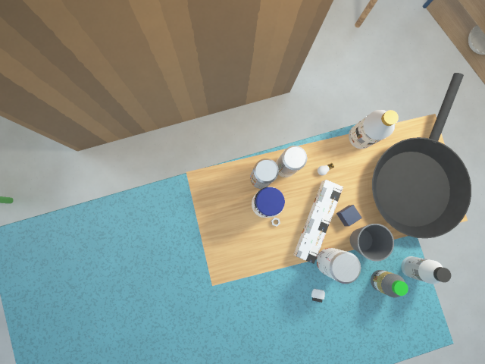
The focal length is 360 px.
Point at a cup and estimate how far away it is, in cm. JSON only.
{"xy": [373, 242], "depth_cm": 87.5}
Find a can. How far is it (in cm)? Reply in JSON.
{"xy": [339, 265], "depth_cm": 75.3}
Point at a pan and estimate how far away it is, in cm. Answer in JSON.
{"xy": [423, 180], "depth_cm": 90.0}
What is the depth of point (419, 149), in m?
0.900
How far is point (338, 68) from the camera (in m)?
1.722
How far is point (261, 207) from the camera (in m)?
0.759
